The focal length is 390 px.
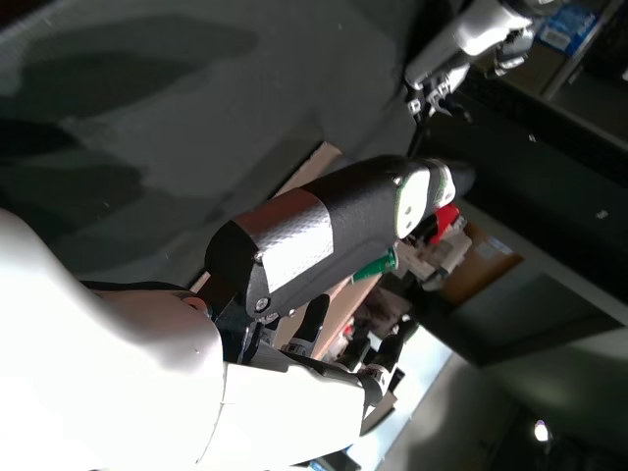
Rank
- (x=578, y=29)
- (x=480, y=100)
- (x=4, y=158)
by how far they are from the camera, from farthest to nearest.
(x=480, y=100), (x=578, y=29), (x=4, y=158)

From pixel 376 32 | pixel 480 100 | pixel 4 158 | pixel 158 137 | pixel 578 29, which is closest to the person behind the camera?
pixel 4 158

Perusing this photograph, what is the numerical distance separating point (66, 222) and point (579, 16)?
1.873 feet

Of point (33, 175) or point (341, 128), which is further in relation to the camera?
point (341, 128)

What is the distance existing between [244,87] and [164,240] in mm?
102

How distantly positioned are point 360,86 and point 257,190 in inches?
5.30

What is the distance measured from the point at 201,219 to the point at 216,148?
54 millimetres

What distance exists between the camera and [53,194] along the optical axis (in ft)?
0.50

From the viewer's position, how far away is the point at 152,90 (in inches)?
6.34

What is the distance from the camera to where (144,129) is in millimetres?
169

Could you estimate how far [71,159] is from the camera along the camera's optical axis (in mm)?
149

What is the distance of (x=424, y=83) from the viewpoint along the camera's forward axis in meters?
0.41

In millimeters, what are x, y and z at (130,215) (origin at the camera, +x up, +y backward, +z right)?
(12, -196, -95)

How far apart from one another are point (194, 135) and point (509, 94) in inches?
24.70

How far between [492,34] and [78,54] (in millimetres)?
315

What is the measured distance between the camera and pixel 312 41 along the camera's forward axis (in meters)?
0.24

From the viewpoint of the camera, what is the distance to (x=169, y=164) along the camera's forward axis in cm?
19.7

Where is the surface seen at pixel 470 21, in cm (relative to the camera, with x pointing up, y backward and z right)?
(18.0, -31.7, 12.7)

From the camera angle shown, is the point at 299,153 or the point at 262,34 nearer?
the point at 262,34

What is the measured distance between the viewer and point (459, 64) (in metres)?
0.36

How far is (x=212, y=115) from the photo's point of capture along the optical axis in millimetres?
202

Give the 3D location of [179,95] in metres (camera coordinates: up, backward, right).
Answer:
(0.065, -0.174, -0.062)

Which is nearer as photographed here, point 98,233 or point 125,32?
point 125,32
